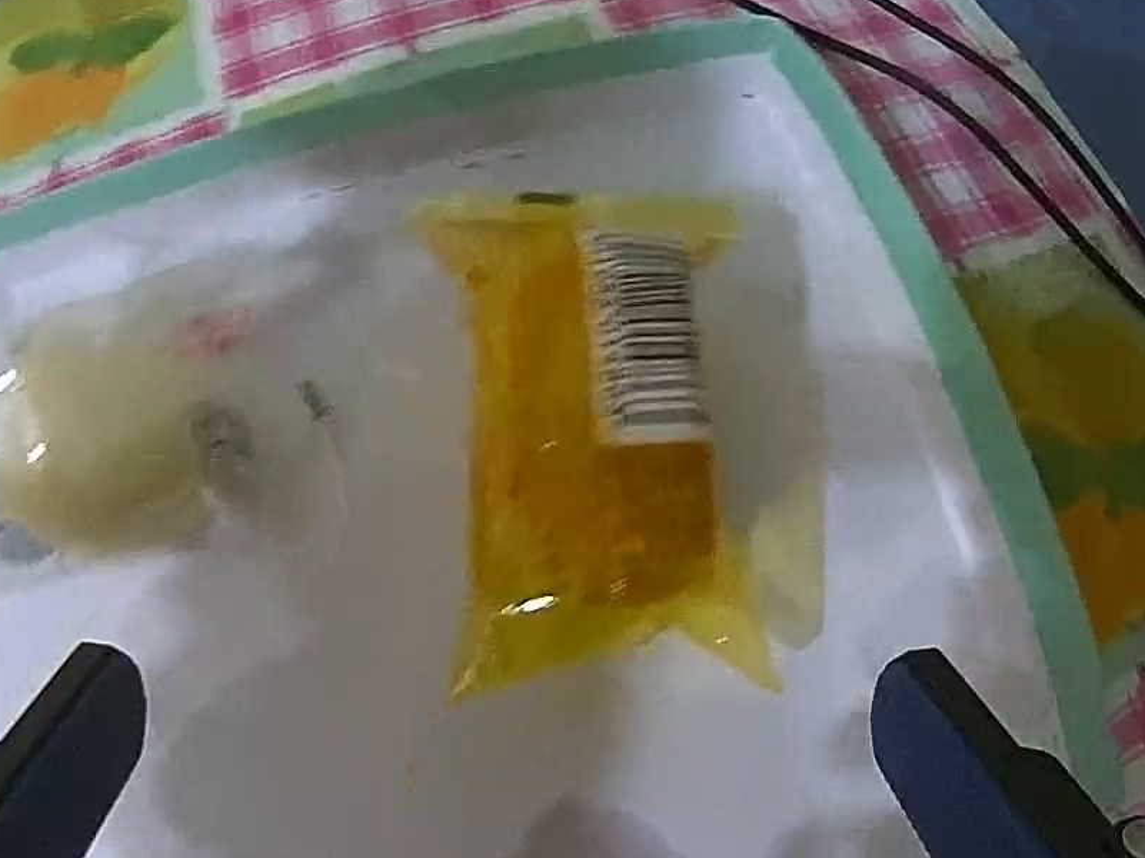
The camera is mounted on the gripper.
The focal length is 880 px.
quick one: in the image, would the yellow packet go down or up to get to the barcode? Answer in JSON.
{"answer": "up"}
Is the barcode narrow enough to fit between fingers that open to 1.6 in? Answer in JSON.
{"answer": true}
